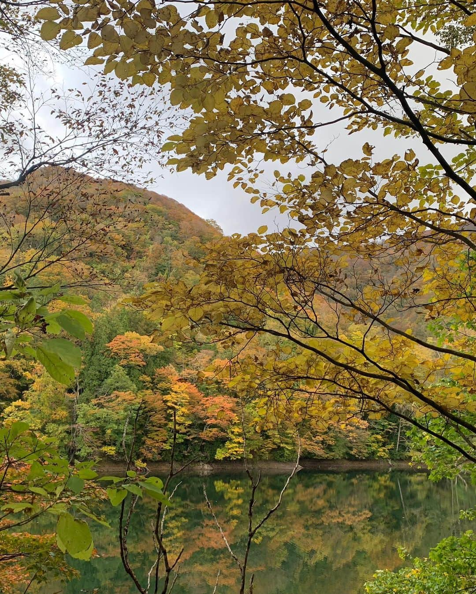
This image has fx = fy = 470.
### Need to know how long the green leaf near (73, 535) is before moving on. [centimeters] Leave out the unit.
9.0

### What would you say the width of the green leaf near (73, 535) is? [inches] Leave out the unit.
2.5

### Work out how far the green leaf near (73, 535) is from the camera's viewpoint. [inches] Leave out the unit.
33.1

